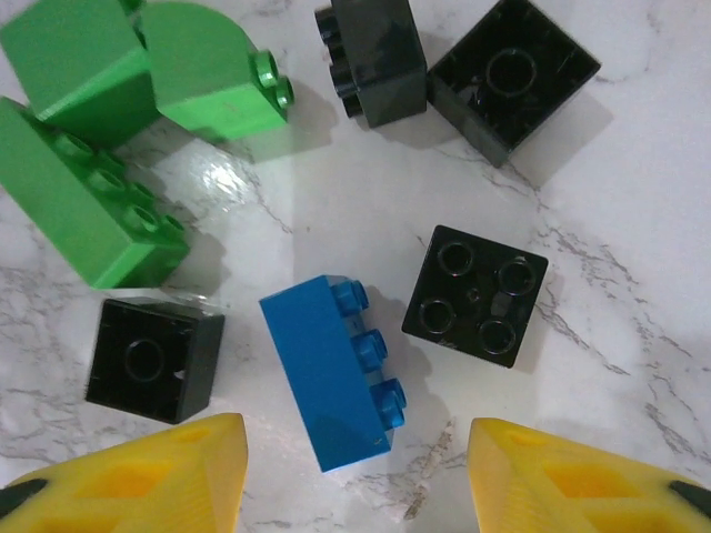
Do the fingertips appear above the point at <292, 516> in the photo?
Yes.

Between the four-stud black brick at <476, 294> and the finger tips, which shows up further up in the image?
The four-stud black brick at <476, 294> is further up in the image.

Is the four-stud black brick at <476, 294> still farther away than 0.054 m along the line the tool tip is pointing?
no

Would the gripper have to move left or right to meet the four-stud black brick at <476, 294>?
Right, that's it.

